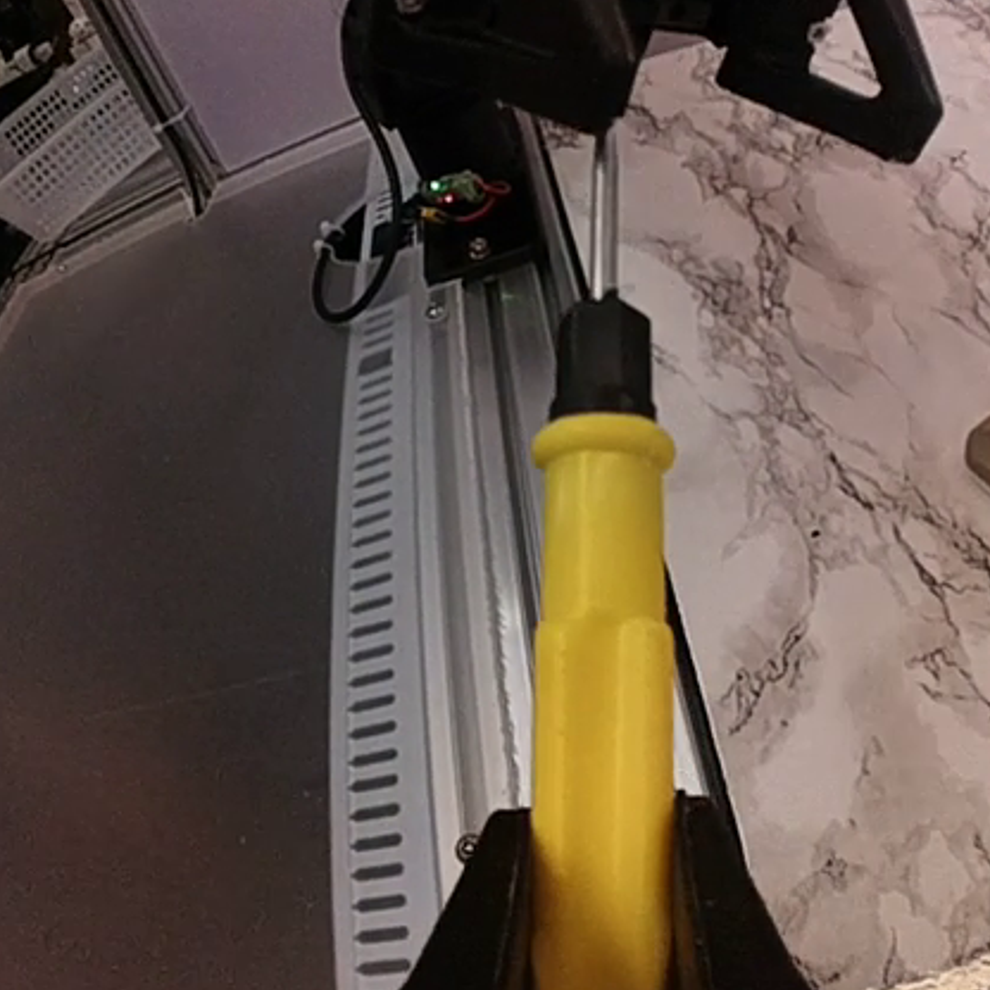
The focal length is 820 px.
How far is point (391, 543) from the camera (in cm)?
33.0
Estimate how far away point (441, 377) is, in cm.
39.1
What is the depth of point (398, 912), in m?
0.22
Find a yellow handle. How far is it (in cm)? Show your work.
Location: (605, 669)
Edges: (536, 707), (669, 707)
Apparent size = 669 - 536 = 133 px
Actual size ≈ 1.5 cm
Distance = focal length × actual size / apparent size = 820 × 1.5 / 133 = 9.2 cm
